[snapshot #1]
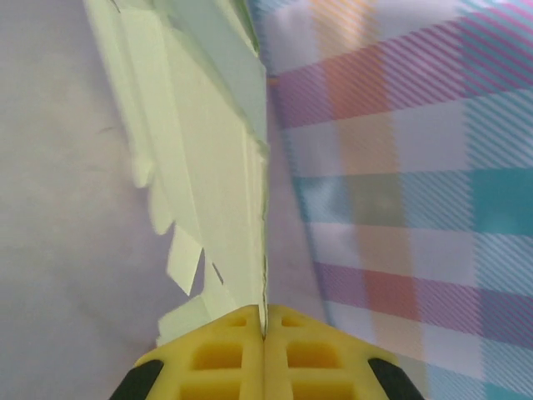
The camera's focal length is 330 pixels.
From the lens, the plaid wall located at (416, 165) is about 44.3 centimetres away.
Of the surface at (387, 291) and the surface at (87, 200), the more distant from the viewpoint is the surface at (387, 291).
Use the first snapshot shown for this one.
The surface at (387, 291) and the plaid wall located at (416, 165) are 23.0 centimetres apart.
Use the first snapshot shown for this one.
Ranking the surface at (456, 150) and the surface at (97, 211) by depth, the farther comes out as the surface at (456, 150).
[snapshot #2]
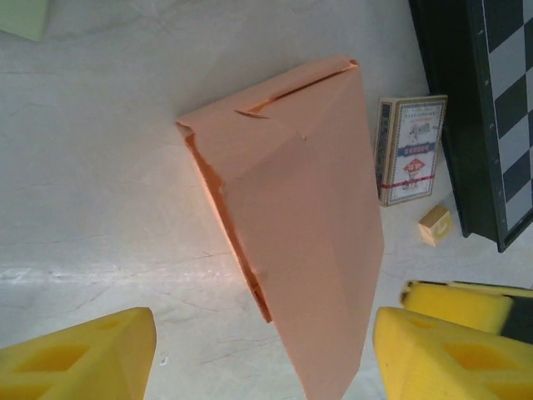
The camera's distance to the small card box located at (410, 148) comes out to 26.6 centimetres.
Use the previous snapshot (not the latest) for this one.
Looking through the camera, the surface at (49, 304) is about 29.8 centimetres away.
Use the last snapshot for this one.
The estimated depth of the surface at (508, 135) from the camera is 28.4 centimetres.
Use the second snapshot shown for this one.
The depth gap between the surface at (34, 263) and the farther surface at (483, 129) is 8.0 centimetres.
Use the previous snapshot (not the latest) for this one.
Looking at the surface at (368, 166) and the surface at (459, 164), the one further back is the surface at (368, 166).
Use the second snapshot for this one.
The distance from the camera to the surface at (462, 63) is 24.2 centimetres.
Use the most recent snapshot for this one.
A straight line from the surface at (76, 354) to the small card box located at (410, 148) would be 26.5 centimetres long.
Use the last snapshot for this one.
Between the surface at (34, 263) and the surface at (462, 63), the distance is 31.8 centimetres.
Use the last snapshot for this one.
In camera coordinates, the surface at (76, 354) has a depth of 7.0 centimetres.
